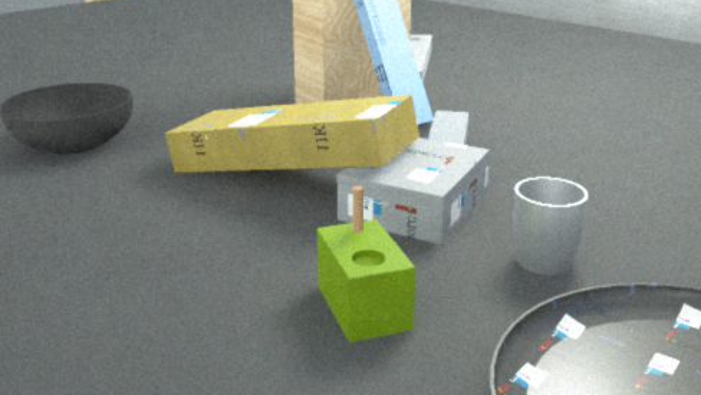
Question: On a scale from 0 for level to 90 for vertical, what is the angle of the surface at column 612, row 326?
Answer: 3°

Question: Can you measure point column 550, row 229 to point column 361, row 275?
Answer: 14 cm

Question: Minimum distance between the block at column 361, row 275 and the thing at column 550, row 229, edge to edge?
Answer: 10 cm

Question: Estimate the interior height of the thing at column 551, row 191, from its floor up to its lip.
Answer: 5 cm

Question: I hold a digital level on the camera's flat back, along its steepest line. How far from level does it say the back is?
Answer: 65°

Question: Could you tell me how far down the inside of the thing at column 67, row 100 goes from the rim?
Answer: 4 cm

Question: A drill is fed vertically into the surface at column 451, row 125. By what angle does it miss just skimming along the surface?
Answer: 90°

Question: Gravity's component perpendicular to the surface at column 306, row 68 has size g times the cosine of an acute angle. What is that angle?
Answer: 90°

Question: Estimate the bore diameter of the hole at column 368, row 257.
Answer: 2 cm

